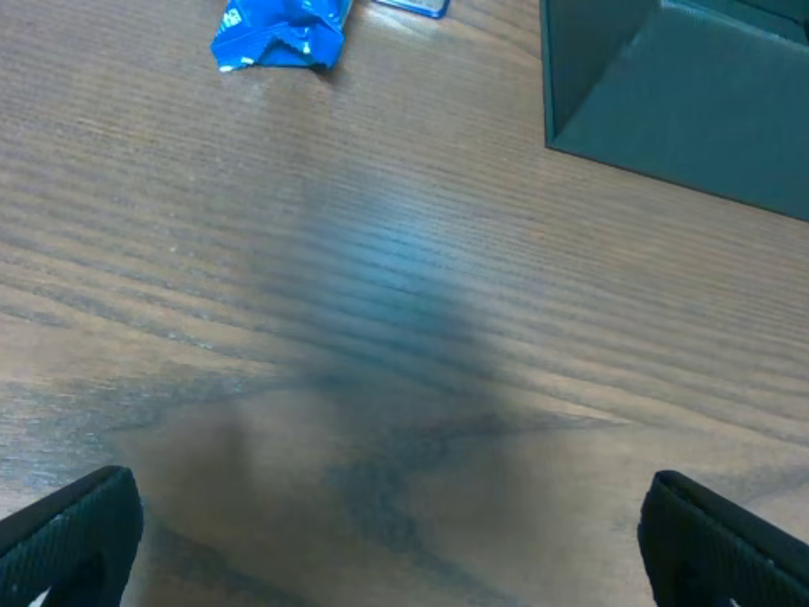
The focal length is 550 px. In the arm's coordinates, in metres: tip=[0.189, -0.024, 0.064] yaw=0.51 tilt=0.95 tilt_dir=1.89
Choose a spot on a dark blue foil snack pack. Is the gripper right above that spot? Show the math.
Dark blue foil snack pack: pixel (275, 32)
Going straight down, the gripper lands at: (314, 531)
Offset right in the picture: about -0.031 m
Offset up in the picture: about 0.192 m
Picture right, in the arm's axes = (cos(yaw), sin(yaw)) = (cos(0.51), sin(0.51)) = (0.873, 0.488)
Picture up, in the arm's axes = (-sin(yaw), cos(yaw)) = (-0.488, 0.873)
Move = offset right * picture right + offset up * picture up = -0.031 * (0.873, 0.488) + 0.192 * (-0.488, 0.873) = (-0.121, 0.152) m
New position = tip + move = (0.189, -0.024) + (-0.121, 0.152) = (0.068, 0.128) m
Distance to move = sqrt((-0.121)^2 + 0.152^2) = 0.194 m
Lined up (within 0.02 m)? 0.194 >= 0.02, so no
